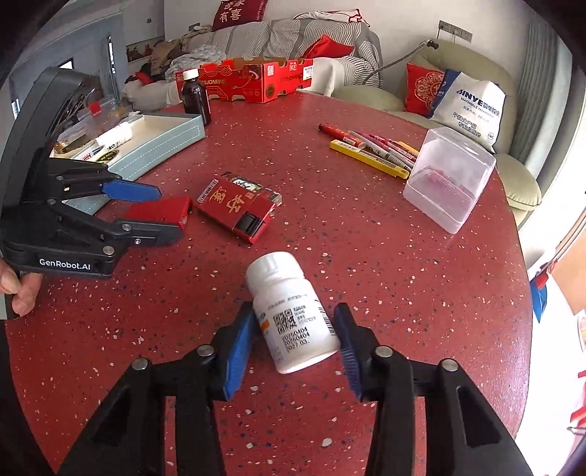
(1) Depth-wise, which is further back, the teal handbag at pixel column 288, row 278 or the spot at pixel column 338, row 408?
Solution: teal handbag not found
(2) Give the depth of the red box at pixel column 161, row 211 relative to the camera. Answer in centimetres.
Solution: around 16.4 centimeters
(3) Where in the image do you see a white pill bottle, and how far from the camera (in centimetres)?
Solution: column 293, row 315, 9.6 centimeters
